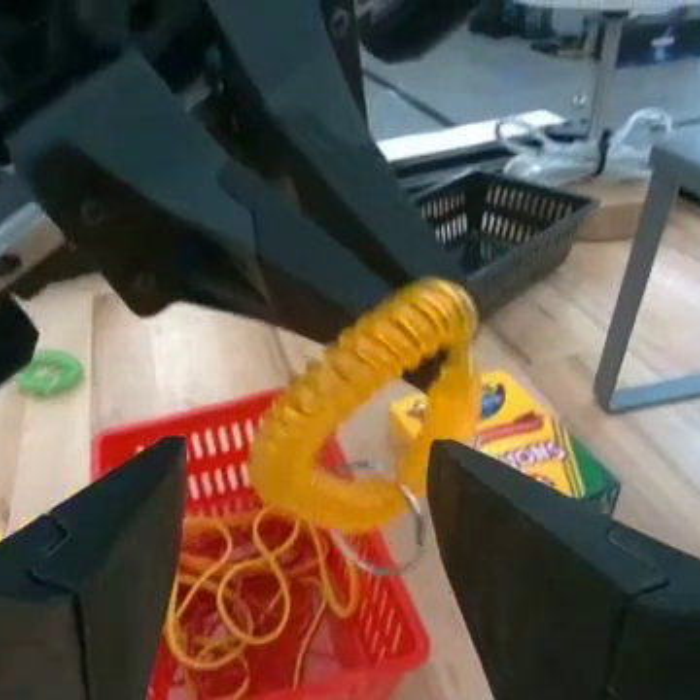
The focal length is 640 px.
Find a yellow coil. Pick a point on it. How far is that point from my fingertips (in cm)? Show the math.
Where the fingertips would meet: at (318, 462), depth ≈ 10.9 cm
Yellow coil: at (422, 323), depth ≈ 9.6 cm
Forward = object depth − fingertip depth = 9.6 − 10.9 = -1.3 cm
Right of the fingertips ≈ 1.4 cm
Down from the fingertips ≈ -2.3 cm
Straight-line distance = √(forward² + right² + down²) = √((-1.3)² + 1.4² + (-2.3)²) = 3.0 cm
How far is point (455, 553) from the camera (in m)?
0.09
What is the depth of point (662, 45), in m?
3.54
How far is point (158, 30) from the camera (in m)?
0.13
